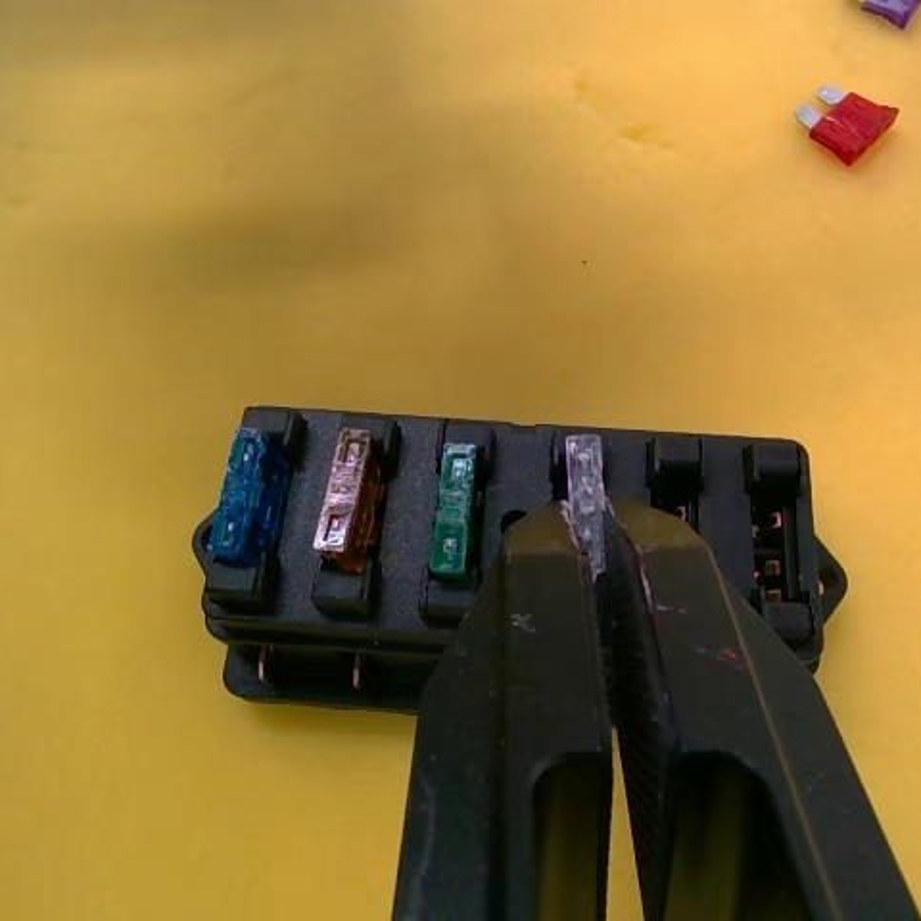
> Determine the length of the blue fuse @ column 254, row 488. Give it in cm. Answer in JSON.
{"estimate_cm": 2.1}
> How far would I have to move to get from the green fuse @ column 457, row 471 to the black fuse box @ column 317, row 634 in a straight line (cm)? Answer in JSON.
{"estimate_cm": 3.3}
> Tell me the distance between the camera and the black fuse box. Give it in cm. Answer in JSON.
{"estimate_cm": 11.6}
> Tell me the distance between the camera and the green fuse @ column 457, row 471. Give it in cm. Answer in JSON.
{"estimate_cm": 11.9}
